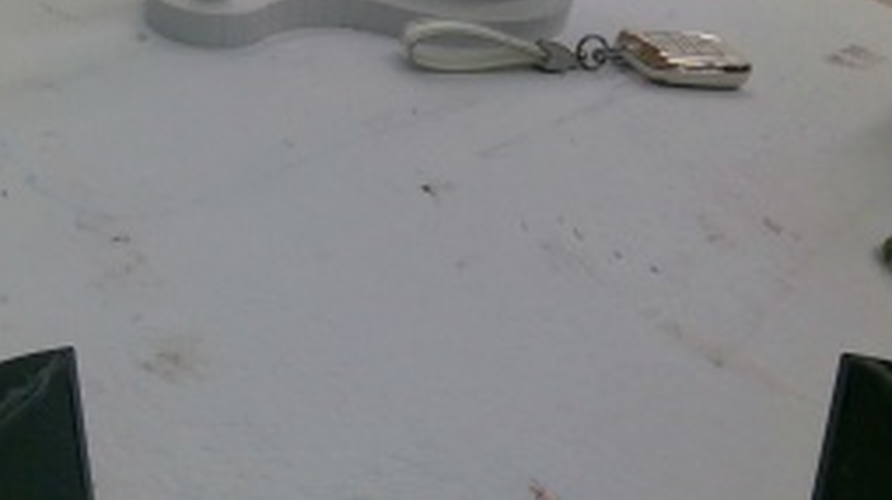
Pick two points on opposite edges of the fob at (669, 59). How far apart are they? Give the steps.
Actual span ~ 6.7 cm
Opposite edges: (624, 59), (746, 59)
Span in the image = 746 - 624 = 122 px
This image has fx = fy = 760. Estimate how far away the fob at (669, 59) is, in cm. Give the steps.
Distance from the camera = focal length * actual span / span in the image = 760 * 6.7 / 122 = 41.7 cm
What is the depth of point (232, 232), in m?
0.256
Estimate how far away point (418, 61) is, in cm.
35.9
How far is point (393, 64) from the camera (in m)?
0.362
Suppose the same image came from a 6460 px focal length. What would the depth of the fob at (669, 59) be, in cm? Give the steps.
Distance from the camera = focal length * actual span / span in the image = 6460 * 6.7 / 122 = 354.8 cm
